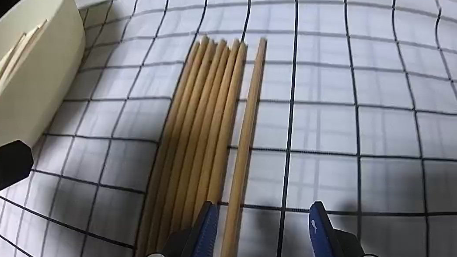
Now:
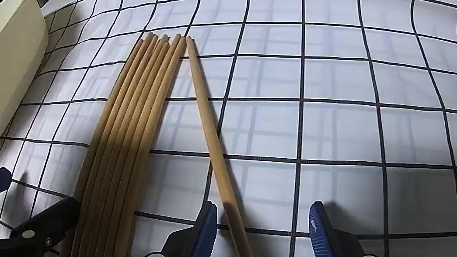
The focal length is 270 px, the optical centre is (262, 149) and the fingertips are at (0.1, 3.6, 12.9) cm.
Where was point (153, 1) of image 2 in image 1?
[201, 4]
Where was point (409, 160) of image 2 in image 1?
[439, 155]
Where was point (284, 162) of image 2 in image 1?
[346, 156]
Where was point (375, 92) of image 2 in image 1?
[412, 99]
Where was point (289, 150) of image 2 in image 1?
[349, 147]
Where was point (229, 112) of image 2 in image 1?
[297, 114]
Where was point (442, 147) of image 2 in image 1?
out of view
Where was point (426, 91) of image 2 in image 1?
[449, 99]
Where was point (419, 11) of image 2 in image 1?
[442, 28]
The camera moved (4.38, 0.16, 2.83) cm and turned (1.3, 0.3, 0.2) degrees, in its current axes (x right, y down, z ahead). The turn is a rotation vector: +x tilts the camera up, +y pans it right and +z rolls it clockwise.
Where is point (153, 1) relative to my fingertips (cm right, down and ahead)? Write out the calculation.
In image 1: (201, 4)
Lens distortion: too large to triangulate
Depth by eye ~ 22.6 cm
Right of the camera ~ -11.1 cm
Down from the camera ~ -14.9 cm
Offset = (right, down, depth) - fingertips = (-11.1, -14.9, 22.6) - (0.1, 3.6, 12.9) = (-11.2, -18.5, 9.7) cm
Between the fingers? no
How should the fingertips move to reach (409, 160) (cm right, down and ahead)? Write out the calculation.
In image 1: (439, 155)
Lens distortion: too large to triangulate
Depth by eye ~ 13.7 cm
Right of the camera ~ 8.3 cm
Down from the camera ~ 0.6 cm
Offset = (right, down, depth) - fingertips = (8.3, 0.6, 13.7) - (0.1, 3.6, 12.9) = (8.2, -3.0, 0.8) cm
Between the fingers? no
